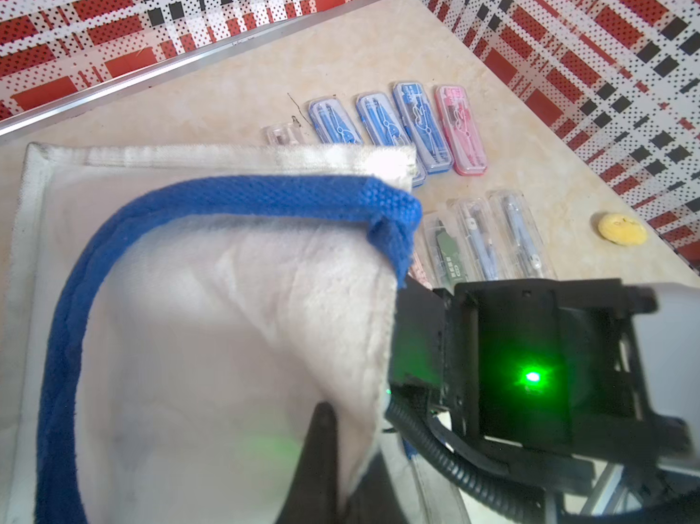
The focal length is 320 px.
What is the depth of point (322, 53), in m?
0.535
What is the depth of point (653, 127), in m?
0.511
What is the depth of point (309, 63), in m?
0.522
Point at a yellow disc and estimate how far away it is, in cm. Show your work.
Position in the image: (621, 229)
Edge pixels: (599, 222), (646, 237)
Size in the image = sqrt((646 - 599)**2 + (237 - 222)**2) = 49 px
True size ~ 7.0 cm
Distance from the camera = focal length * true size / size in the image = 320 * 7.0 / 49 = 45.7 cm
